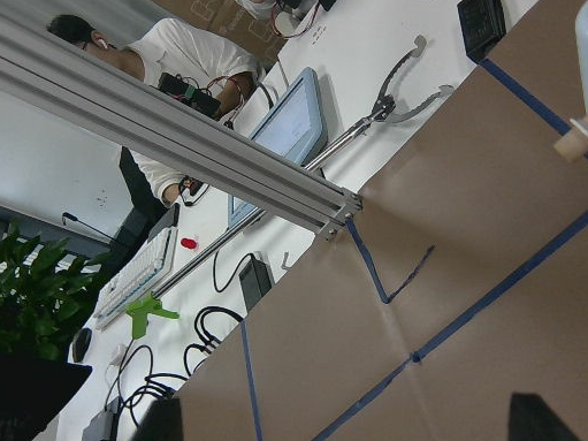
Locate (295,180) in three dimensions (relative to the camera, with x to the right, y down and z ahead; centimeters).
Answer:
(0.1, -4.6, 60.8)

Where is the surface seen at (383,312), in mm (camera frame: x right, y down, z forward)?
(95, 98, 568)

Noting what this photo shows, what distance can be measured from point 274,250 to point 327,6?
55.2 cm

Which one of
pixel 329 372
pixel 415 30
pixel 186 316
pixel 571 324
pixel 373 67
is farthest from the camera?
pixel 186 316

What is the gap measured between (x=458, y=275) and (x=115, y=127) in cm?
35.9

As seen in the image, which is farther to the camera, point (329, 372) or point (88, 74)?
point (329, 372)

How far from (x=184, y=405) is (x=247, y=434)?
0.20 m

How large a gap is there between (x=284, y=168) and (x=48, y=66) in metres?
0.25

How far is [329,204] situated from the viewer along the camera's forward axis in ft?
2.10

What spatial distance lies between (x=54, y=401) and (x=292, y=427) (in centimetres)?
70.2

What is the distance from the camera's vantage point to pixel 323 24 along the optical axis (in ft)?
3.68

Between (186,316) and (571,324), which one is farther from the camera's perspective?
(186,316)

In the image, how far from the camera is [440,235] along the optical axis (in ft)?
1.78

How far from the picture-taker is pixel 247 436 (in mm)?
682

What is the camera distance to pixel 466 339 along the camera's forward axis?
47.4cm

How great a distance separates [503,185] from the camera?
50.2cm

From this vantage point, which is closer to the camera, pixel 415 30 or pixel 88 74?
pixel 88 74

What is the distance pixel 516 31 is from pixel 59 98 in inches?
18.22

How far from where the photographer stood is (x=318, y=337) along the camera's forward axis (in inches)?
25.17

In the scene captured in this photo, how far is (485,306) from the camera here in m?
0.47

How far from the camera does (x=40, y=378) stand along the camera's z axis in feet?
3.43

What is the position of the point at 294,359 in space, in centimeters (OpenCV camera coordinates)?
(0.0, 17.2, 66.2)

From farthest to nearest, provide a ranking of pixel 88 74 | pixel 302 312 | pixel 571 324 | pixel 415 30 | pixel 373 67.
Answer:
pixel 373 67, pixel 415 30, pixel 302 312, pixel 88 74, pixel 571 324
